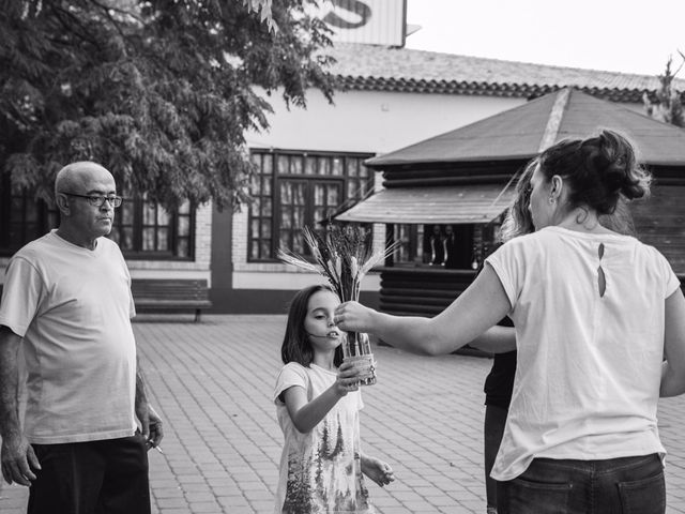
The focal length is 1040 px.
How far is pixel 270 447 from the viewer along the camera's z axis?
8375 millimetres

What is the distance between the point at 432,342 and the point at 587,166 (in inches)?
25.2

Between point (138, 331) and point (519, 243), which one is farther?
point (138, 331)

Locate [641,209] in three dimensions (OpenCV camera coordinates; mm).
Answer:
(4337, -691, 15148)

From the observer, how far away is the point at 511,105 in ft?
77.0

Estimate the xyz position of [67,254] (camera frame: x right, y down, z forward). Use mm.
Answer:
(-1087, -11, 4137)

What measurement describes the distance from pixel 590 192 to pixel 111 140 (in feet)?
36.3

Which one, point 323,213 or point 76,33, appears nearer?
point 76,33

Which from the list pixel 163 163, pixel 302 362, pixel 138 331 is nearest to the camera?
pixel 302 362

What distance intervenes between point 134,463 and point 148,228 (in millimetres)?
17935

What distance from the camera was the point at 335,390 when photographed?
11.0 ft

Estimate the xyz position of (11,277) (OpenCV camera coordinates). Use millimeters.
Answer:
(-1277, 80, 4027)

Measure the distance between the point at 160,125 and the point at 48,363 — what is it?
9.94 meters

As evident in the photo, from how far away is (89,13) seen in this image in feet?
50.4

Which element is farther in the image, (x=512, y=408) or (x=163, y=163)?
(x=163, y=163)

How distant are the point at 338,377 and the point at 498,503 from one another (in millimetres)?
615

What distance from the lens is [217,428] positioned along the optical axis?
30.0 feet

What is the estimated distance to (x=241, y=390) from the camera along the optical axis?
11.5 m

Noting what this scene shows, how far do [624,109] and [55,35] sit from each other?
881 centimetres

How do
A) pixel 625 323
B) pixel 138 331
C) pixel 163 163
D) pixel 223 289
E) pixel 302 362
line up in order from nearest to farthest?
pixel 625 323
pixel 302 362
pixel 163 163
pixel 138 331
pixel 223 289

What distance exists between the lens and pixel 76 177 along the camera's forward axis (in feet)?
14.0

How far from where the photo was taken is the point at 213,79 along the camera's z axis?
14867 mm

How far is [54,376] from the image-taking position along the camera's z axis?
13.3ft
